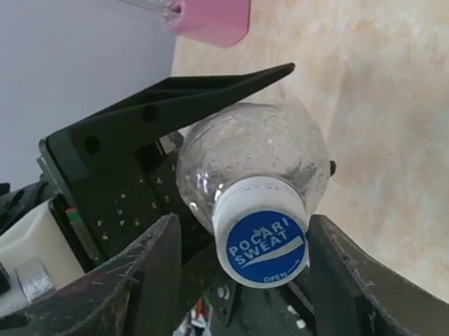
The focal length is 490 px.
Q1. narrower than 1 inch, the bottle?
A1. No.

